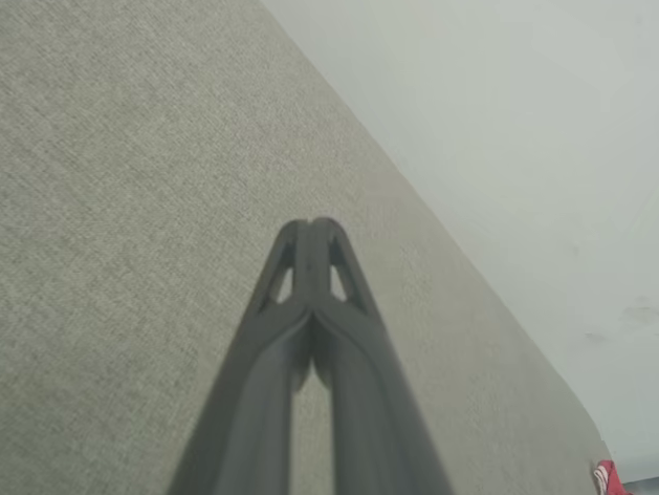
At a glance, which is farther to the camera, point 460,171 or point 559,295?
point 559,295

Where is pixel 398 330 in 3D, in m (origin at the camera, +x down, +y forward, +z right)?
(0.052, 0.329, 0.044)

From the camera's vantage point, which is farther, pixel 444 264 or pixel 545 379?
pixel 545 379

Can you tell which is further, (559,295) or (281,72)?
(559,295)

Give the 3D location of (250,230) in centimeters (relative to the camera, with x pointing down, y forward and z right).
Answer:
(-0.9, 25.6, -3.9)

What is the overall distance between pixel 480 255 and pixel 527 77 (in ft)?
0.96

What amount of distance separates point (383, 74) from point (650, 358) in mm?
703

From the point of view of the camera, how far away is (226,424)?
0.07 m

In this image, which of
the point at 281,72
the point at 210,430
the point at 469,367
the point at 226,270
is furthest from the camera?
the point at 469,367

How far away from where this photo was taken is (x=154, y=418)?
0.19 m

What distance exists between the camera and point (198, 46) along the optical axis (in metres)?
0.28

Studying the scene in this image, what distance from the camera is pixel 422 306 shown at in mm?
372

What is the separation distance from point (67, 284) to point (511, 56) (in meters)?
0.57

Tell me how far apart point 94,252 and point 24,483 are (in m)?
0.08

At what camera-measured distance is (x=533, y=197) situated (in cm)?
72.2

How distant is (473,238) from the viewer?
783mm

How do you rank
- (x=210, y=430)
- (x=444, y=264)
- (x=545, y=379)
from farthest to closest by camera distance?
(x=545, y=379), (x=444, y=264), (x=210, y=430)

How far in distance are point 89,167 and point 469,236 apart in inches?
26.05

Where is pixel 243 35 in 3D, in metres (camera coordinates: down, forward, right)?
(-0.145, 0.335, -0.058)

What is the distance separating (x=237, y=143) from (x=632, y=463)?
1.22 meters

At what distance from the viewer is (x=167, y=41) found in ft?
0.86

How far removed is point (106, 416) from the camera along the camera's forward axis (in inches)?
6.83

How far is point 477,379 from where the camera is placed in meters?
0.40
